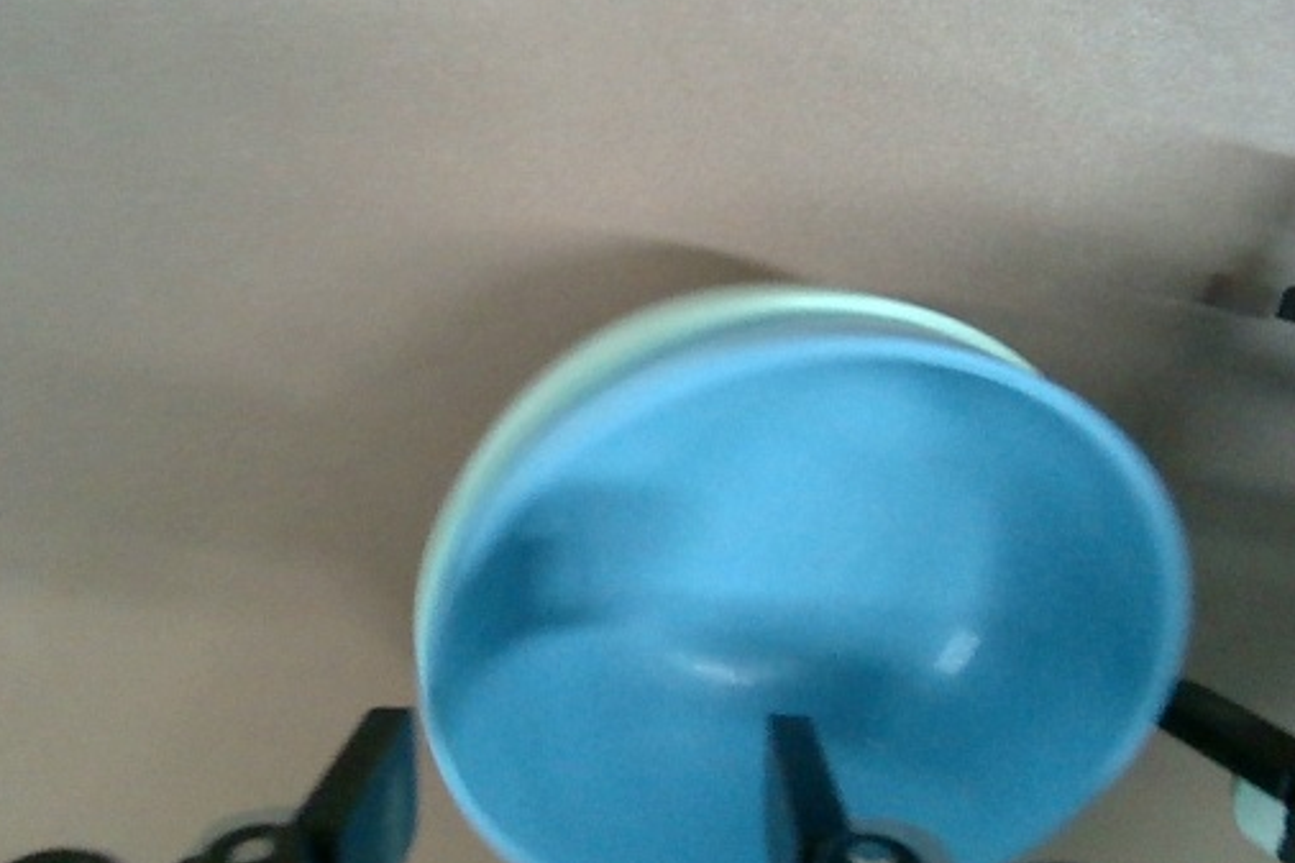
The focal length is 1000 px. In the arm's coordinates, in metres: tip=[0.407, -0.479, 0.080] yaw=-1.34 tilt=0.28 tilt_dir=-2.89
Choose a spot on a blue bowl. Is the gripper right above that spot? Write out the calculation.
Blue bowl: pixel (822, 505)
Going straight down, the gripper lands at: (602, 585)
Offset right in the image ~ 0.051 m
Offset up in the image ~ 0.016 m
Image right, in the arm's axes = (cos(yaw), sin(yaw)) = (cos(-1.34), sin(-1.34)) = (0.229, -0.973)
Image up, in the arm's axes = (-sin(yaw), cos(yaw)) = (0.973, 0.229)
Move = offset right * image right + offset up * image up = 0.051 * (0.229, -0.973) + 0.016 * (0.973, 0.229) = (0.027, -0.046) m
Goal = tip + move = (0.407, -0.479) + (0.027, -0.046) = (0.434, -0.525) m
Distance to move = sqrt(0.027**2 + (-0.046)**2) = 0.053 m
Lined up (within 0.02 m)? 0.053 >= 0.02, so no
